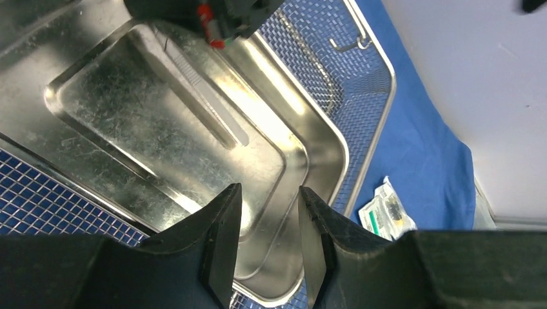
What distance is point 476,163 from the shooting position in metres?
0.62

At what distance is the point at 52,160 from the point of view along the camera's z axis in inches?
6.19

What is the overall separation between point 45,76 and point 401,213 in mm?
405

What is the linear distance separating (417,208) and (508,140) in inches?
11.02

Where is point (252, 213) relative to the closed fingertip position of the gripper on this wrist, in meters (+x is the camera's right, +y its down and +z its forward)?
(-0.015, 0.031, 0.091)

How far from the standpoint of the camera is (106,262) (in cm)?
3.5

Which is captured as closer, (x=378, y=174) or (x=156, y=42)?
(x=156, y=42)

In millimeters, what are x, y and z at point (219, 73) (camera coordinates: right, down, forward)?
(-45, -70, 234)

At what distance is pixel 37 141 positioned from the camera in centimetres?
15.3

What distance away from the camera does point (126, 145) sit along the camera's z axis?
183 mm

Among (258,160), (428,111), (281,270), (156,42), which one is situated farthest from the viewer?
(428,111)

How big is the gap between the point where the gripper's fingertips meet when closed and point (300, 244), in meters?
0.10

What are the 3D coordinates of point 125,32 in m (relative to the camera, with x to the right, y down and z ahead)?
(-0.102, -0.085, 0.190)

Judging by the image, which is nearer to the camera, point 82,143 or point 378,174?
point 82,143

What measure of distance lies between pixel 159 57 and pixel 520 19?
49.5 cm

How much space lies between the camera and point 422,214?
0.46m

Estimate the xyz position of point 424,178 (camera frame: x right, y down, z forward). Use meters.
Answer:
(0.258, 0.038, 0.473)

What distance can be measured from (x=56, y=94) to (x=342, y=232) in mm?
178

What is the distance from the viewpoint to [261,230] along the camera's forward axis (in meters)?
0.25

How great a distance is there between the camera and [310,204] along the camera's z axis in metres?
0.11

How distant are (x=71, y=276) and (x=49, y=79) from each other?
17.8 centimetres

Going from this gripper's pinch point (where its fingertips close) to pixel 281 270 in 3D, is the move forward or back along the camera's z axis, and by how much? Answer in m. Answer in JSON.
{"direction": "forward", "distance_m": 0.074}

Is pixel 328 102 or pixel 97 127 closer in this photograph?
pixel 97 127

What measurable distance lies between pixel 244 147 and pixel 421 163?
36.1cm

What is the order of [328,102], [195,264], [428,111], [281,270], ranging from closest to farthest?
[195,264] → [281,270] → [328,102] → [428,111]

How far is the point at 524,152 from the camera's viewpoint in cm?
55.0

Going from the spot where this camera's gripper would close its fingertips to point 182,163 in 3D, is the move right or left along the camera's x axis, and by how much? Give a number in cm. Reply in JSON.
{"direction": "left", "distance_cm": 6.5}
